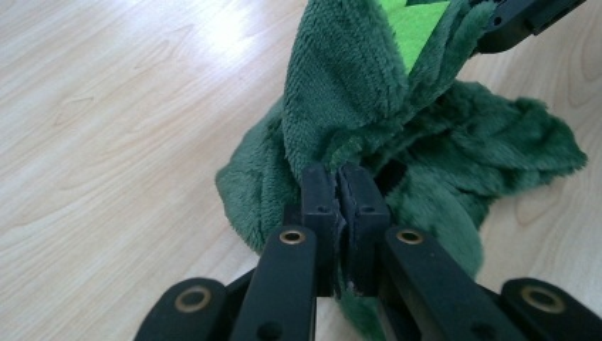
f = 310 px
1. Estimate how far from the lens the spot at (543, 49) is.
22.3 centimeters
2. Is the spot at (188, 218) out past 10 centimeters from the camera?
yes
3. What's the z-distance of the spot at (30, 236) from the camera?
17.7 centimeters
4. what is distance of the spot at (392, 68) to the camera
9.7 centimeters
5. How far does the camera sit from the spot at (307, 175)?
9.6 centimeters
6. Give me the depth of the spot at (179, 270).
16.3 centimeters
